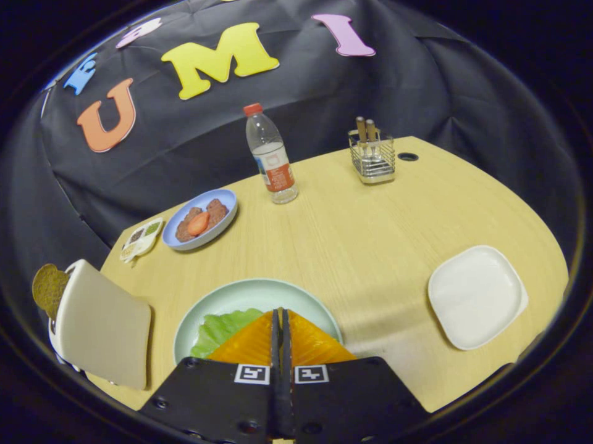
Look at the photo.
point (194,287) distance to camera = 283 mm
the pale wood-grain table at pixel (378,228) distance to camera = 285 mm
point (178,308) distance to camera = 248 mm
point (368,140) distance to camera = 308 mm
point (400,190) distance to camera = 345 mm
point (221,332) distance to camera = 171 mm
